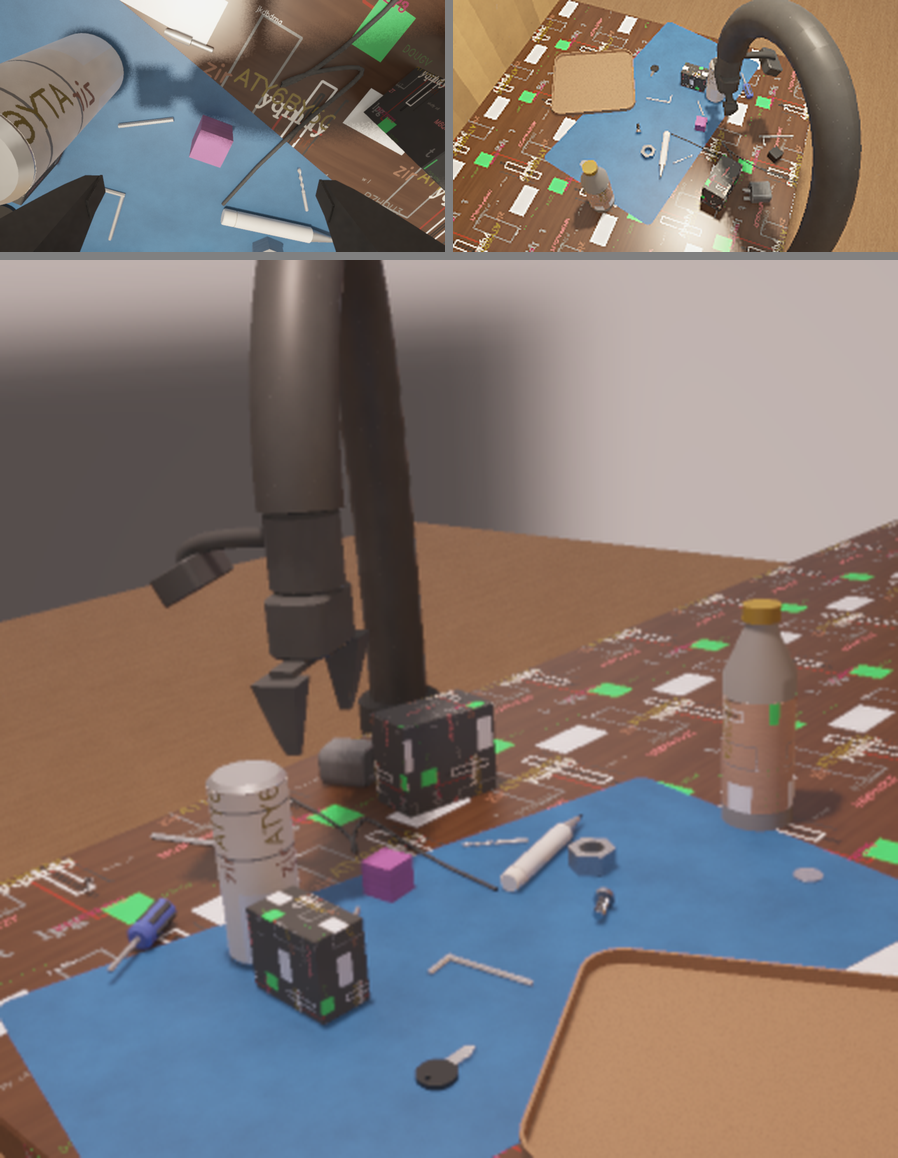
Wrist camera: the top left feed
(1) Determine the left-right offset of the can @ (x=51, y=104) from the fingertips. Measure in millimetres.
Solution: 75 mm to the left
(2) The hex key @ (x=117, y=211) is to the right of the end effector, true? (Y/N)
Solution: N
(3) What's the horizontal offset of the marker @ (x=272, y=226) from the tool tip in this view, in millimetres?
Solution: 57 mm to the right
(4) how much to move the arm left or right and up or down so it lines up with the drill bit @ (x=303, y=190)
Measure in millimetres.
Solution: 86 mm to the right, then 106 mm down
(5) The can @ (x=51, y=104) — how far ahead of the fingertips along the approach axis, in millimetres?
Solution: 24 mm
